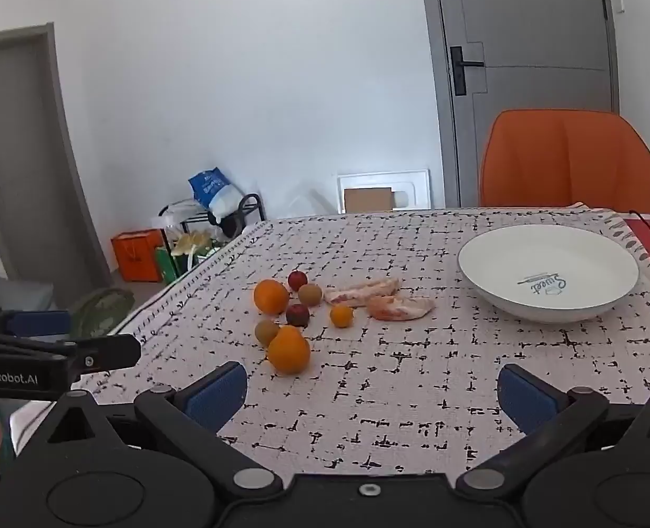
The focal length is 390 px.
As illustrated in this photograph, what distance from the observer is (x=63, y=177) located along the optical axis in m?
2.30

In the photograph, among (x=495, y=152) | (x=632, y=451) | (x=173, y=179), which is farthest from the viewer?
(x=173, y=179)

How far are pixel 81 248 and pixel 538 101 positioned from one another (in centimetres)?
300.8

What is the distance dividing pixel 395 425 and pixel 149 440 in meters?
0.22

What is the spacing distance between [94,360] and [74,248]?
284.9cm

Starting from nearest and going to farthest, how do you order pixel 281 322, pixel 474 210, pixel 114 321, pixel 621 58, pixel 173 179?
pixel 281 322
pixel 474 210
pixel 621 58
pixel 114 321
pixel 173 179

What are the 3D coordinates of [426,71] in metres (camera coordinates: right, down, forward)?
(0.447, -0.892, 1.609)

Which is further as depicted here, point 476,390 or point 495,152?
point 495,152

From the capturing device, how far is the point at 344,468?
0.786 feet

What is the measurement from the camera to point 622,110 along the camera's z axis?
1289 mm

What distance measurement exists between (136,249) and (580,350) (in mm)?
2674

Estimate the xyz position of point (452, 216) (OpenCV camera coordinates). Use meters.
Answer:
(0.211, -0.080, 0.628)

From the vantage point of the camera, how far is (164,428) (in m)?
0.07

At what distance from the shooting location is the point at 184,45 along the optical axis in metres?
1.92

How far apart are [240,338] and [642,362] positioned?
40.1cm

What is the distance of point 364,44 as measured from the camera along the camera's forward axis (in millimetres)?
1647

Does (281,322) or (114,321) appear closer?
(281,322)

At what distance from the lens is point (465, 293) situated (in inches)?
16.10

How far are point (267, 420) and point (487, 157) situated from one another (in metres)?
0.73

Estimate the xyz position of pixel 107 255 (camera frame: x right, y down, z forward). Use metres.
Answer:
(-1.659, -0.070, 2.655)

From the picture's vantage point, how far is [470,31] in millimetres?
1452

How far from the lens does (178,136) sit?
2.19 metres

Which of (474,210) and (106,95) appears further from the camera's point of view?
(106,95)
